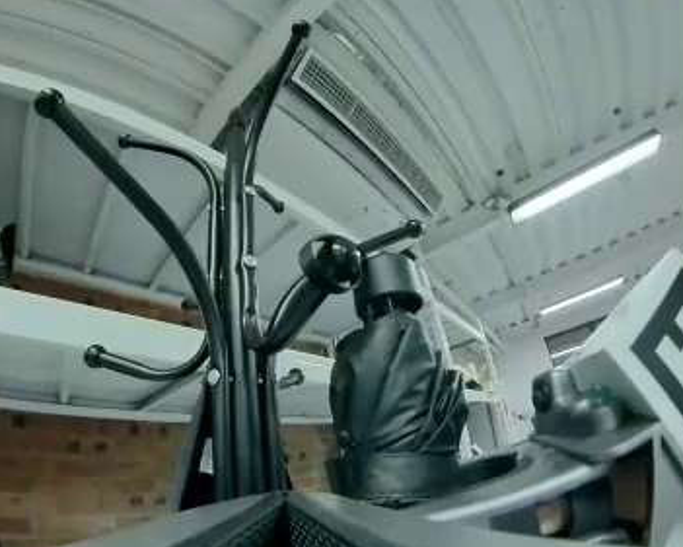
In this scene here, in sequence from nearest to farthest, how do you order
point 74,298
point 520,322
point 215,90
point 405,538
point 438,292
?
point 405,538 < point 74,298 < point 215,90 < point 438,292 < point 520,322

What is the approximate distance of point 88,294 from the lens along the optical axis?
0.749m

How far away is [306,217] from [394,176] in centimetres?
111.3

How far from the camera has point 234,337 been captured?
210 millimetres

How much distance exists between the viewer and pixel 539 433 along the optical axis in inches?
5.51

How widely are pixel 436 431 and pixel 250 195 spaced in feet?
0.878

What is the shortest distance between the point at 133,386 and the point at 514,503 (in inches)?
27.54

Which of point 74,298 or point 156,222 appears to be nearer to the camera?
point 156,222

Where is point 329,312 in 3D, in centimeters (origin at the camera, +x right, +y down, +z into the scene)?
(-4.8, 16.8, 129.0)

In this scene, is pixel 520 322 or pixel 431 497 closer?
pixel 431 497

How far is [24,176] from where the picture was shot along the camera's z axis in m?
0.428

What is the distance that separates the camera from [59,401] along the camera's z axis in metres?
0.484

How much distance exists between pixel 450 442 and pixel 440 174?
88.20 inches

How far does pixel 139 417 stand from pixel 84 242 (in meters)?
0.544

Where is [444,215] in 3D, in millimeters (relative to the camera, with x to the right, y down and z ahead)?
(840, -489, 2480)

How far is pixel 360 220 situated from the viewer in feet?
6.146

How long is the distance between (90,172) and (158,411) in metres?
0.677

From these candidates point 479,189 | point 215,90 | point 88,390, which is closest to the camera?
point 88,390

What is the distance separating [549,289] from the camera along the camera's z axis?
348.9 centimetres

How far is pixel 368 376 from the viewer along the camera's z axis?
0.138 meters

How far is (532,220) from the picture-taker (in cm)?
267.4

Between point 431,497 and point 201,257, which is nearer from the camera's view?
point 431,497

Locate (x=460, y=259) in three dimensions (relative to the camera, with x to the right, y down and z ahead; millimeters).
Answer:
(1206, -165, 3057)
